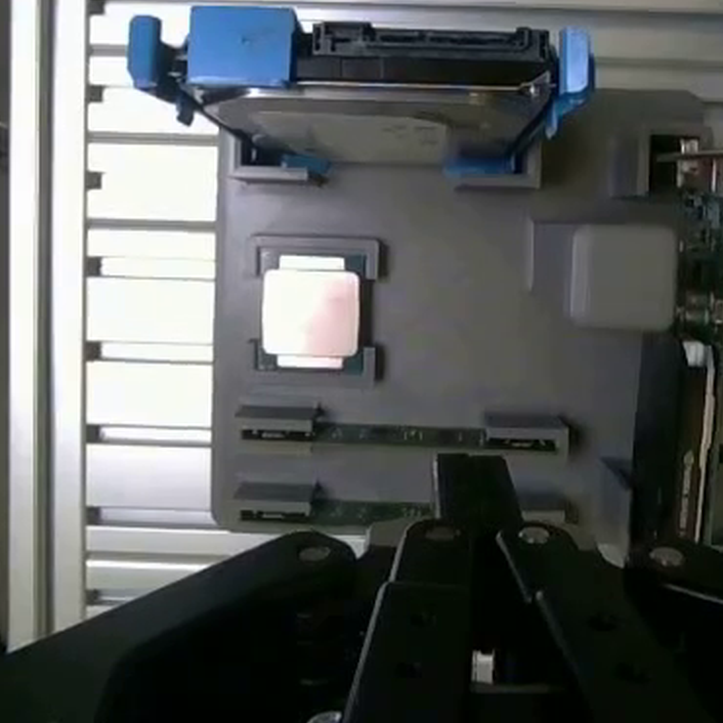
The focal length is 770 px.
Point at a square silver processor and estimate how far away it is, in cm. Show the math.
Position in the image: (309, 303)
Endpoints: (310, 270), (310, 368)
Span in pixels = 368 - 270 = 98 px
Physical span ≈ 4.3 cm
Distance from the camera = focal length × physical span / span in pixels = 770 × 4.3 / 98 = 33.8 cm
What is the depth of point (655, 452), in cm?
29.4
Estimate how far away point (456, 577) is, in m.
0.098
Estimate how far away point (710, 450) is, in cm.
27.3
